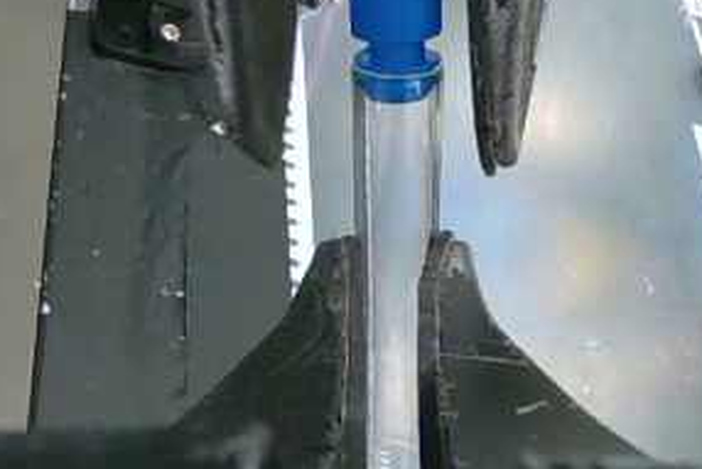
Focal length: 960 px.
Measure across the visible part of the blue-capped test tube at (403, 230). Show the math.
Physical size ≈ 1.1 cm
Edges: (359, 230), (433, 230)
Size in pixels = 433 − 359 = 74 px
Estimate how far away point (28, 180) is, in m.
0.411
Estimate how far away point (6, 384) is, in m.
0.367
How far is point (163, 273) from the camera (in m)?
0.424
